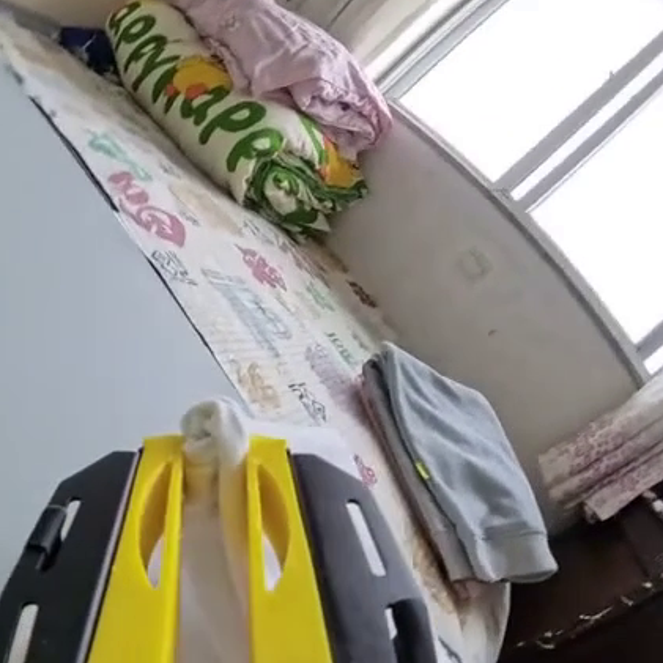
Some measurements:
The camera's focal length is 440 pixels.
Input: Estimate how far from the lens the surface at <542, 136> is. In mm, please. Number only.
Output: 1923
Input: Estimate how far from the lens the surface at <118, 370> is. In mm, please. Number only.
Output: 367
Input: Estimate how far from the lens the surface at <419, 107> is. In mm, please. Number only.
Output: 2196
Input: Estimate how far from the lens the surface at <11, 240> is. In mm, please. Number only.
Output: 375
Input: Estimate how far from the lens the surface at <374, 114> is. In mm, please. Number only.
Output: 1659
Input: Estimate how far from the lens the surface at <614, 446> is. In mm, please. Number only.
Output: 1280
